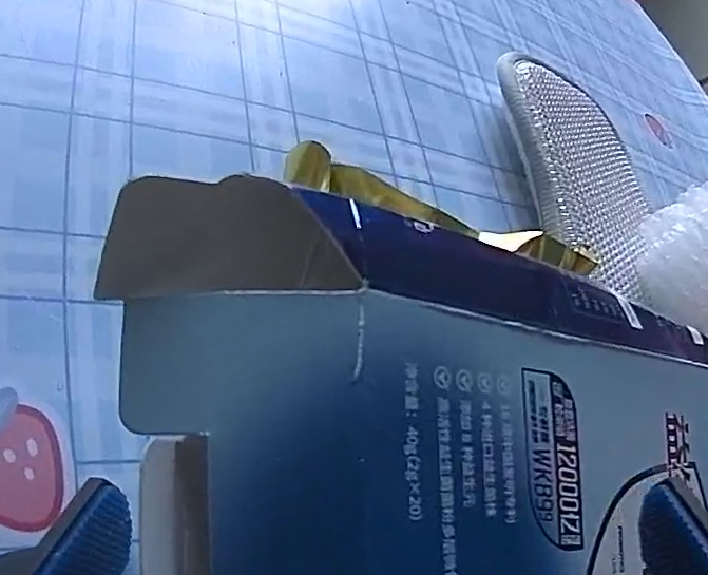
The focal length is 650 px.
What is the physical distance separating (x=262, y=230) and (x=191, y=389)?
0.076ft

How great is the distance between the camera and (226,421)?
8.2 cm

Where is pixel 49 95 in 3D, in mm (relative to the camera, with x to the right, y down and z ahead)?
(-80, -51, 153)

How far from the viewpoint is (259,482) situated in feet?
0.261

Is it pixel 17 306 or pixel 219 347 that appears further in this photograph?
pixel 17 306

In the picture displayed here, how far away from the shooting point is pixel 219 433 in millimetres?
82

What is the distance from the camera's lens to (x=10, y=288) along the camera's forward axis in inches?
5.04

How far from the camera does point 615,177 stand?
0.913 ft

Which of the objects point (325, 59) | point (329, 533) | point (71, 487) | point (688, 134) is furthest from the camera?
point (688, 134)

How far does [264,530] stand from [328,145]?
0.148 meters

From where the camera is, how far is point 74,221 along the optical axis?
14.3cm

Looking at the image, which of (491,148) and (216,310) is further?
(491,148)

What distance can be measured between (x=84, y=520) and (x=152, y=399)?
1.19 inches

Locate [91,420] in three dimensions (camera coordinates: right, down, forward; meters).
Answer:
(-0.056, 0.027, 0.127)

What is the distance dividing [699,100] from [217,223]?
21.07 inches

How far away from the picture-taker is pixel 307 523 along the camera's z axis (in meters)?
0.077

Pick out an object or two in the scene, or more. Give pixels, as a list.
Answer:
- glossy carton (388, 563)

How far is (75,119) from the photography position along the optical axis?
6.07 inches
